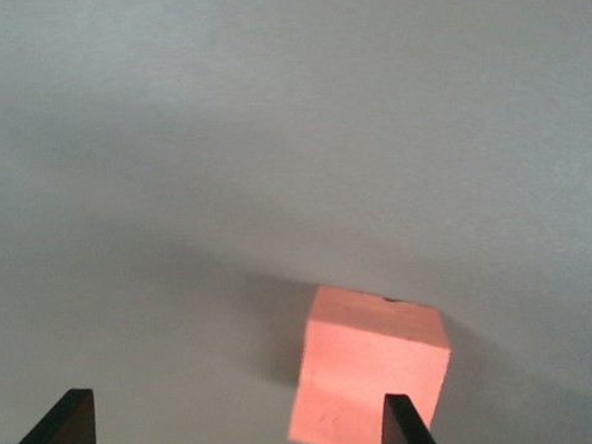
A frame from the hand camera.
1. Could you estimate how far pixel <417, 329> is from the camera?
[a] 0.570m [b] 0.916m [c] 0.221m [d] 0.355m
c
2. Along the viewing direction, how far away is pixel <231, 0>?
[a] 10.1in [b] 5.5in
a
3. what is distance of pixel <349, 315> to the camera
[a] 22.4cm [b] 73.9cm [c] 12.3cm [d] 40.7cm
a
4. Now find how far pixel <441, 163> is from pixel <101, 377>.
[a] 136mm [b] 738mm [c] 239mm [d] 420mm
c
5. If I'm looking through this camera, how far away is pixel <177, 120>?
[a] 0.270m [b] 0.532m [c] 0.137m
a
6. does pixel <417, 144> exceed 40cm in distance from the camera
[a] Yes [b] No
b
